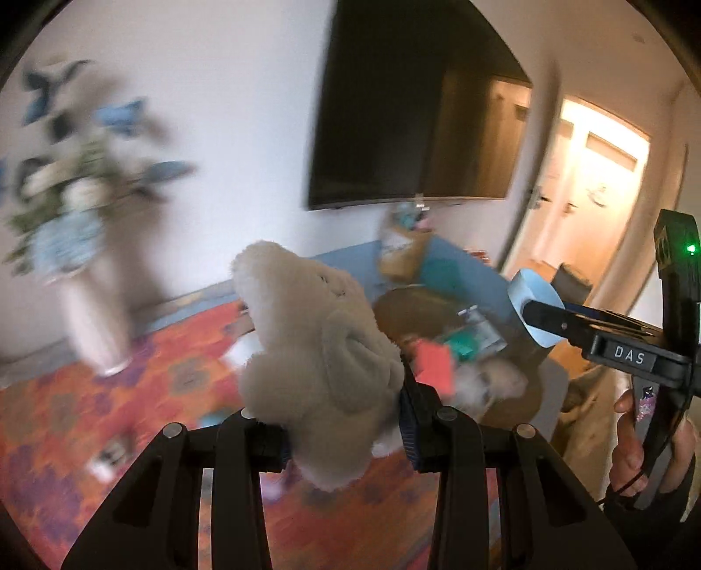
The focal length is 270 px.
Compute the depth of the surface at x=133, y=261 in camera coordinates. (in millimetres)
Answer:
319
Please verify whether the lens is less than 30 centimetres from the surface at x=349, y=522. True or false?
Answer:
true
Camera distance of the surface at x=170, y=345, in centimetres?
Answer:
31.7
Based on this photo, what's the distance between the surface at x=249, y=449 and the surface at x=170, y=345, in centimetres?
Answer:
33.9
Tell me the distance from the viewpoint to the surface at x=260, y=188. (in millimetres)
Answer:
412
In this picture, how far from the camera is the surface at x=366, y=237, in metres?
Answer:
0.668
